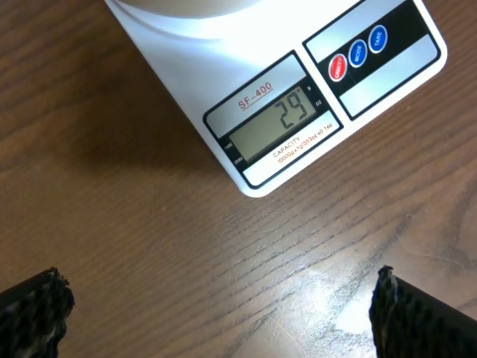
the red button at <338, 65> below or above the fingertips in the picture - above
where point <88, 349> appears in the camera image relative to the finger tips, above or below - below
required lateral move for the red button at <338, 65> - right
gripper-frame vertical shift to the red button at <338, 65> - 1.9 inches up
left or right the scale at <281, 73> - right
